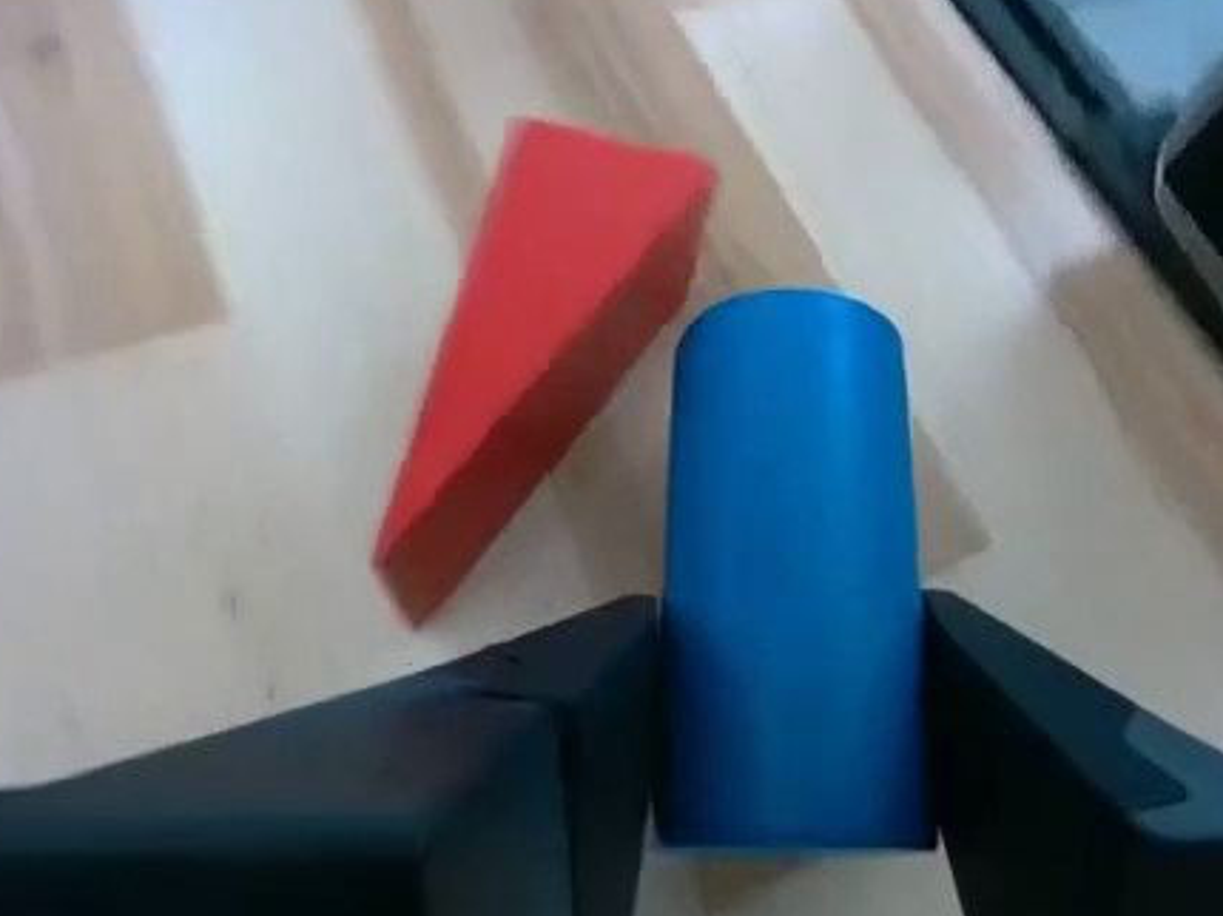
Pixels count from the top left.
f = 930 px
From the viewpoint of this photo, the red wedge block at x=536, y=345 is 10 centimetres away.
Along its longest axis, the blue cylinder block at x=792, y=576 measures 6 centimetres.
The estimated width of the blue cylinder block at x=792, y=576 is 3 centimetres.
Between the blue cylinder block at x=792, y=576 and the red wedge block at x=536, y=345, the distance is 4 centimetres.
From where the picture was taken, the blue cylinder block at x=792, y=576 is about 9 centimetres away.
